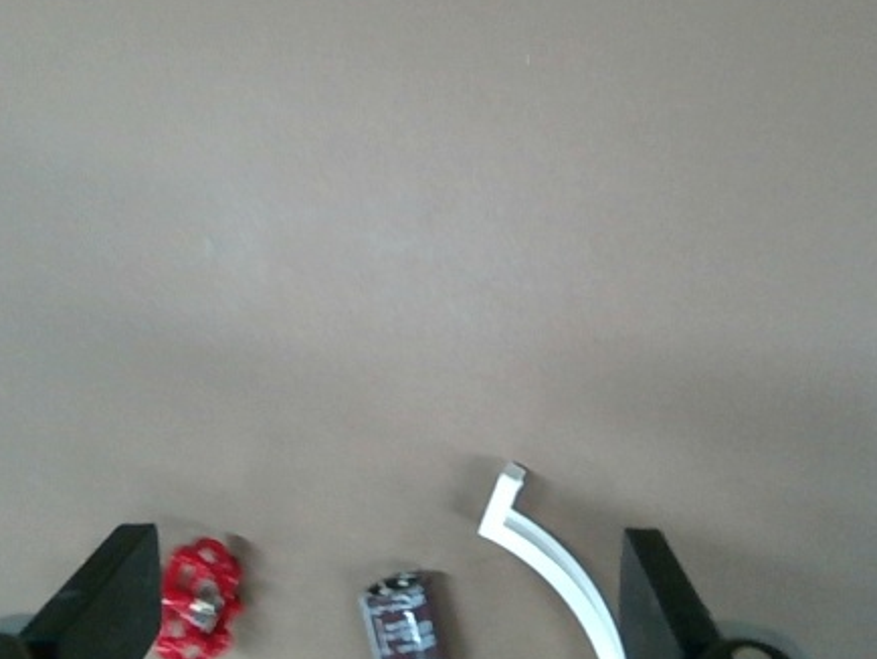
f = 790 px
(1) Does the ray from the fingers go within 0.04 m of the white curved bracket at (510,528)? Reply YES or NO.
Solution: NO
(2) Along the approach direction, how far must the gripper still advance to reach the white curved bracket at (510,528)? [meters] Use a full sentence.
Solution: Only counting the approach direction, the white curved bracket at (510,528) is forward of the fingertip plane by 0.139 m.
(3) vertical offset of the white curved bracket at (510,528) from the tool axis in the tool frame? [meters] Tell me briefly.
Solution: Move 0.050 m down.
